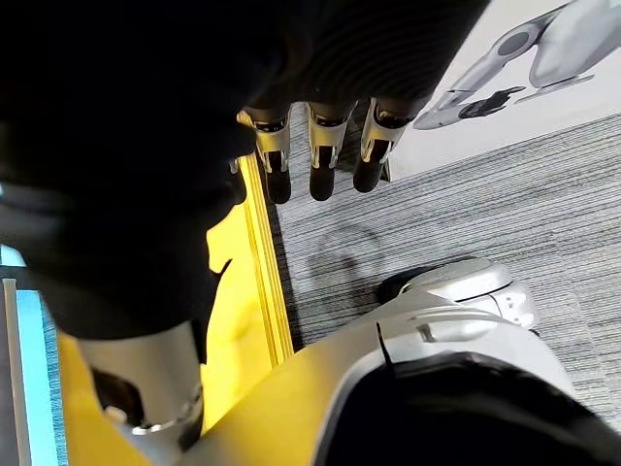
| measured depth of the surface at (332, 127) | 123 mm |
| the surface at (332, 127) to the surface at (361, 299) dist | 475 mm |
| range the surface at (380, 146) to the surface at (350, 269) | 460 mm |
